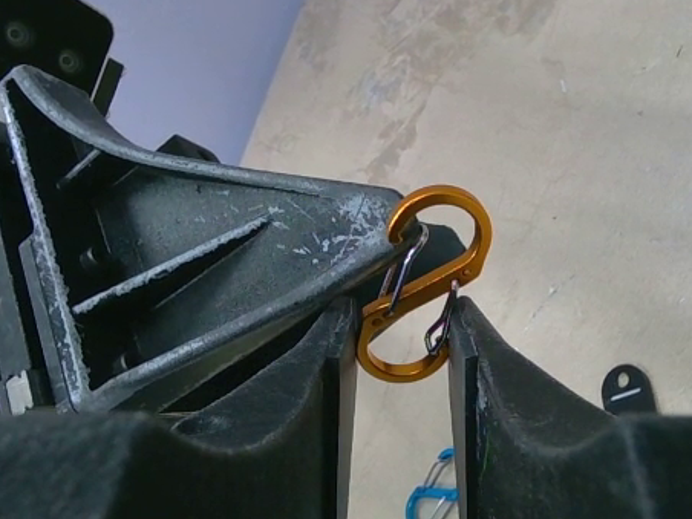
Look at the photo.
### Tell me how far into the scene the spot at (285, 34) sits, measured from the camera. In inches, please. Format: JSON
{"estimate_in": 27.1}

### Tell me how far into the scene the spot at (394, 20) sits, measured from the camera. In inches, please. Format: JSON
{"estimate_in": 18.6}

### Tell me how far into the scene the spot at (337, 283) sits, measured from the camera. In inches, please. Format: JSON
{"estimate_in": 5.1}

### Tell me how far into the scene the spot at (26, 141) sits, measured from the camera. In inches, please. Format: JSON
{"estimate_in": 6.4}

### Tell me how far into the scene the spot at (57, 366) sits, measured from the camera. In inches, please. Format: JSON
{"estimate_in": 5.5}

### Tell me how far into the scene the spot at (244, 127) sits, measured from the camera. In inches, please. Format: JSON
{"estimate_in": 27.6}

